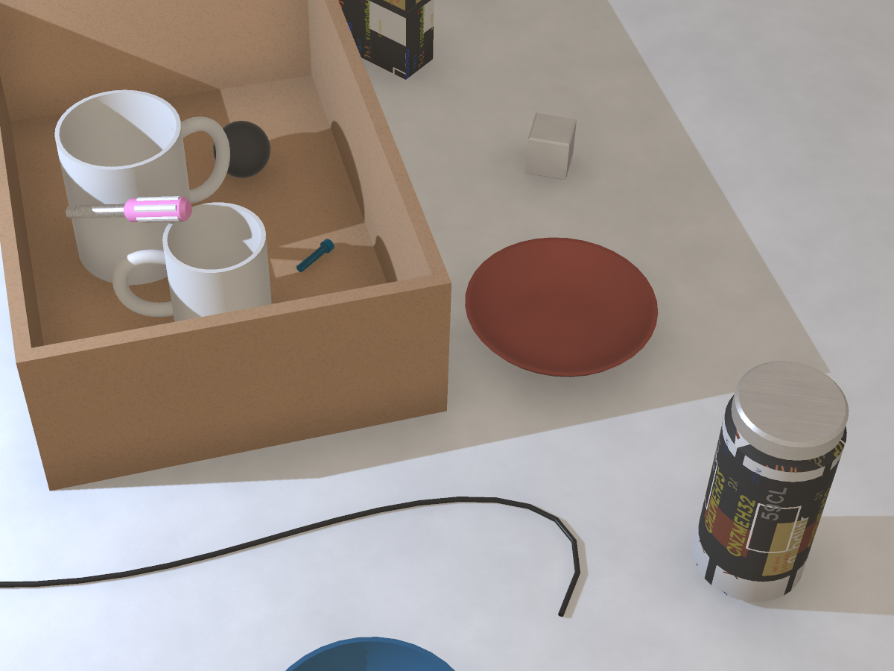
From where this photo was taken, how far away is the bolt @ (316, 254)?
Approximately 112.5 cm.
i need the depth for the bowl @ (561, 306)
The depth is 110.3 cm.
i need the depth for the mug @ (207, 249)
Roughly 106.9 cm.
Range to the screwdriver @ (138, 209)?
102.4 cm.
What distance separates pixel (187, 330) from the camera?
Around 92.0 cm.
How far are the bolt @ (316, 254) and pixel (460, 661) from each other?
~34.3 cm
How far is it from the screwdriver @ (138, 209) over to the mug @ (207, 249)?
Looks like 6.4 cm.
